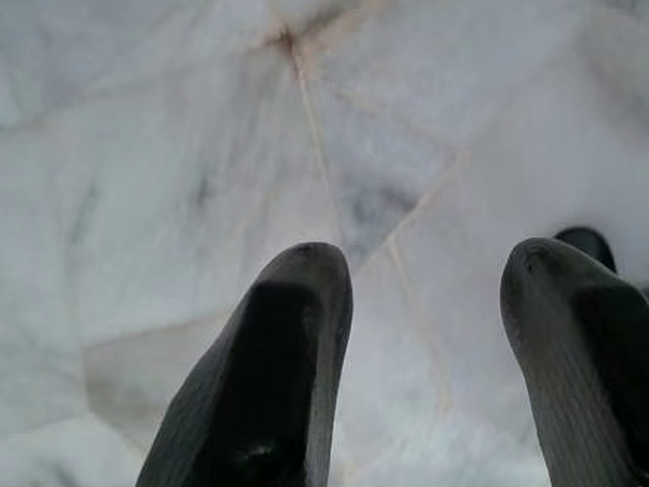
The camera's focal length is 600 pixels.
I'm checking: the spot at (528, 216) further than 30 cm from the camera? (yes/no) Yes.
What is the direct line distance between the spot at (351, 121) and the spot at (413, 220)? 14.2 cm.
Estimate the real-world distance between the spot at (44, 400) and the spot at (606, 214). 76.5 cm.
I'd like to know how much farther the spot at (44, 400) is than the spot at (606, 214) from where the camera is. 23.0 cm.
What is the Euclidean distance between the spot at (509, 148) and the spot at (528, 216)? 8.1 cm.
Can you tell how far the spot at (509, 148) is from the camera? 66.6 cm.
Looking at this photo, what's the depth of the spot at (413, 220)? 69.7 cm.
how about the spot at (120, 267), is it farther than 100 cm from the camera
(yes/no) No.
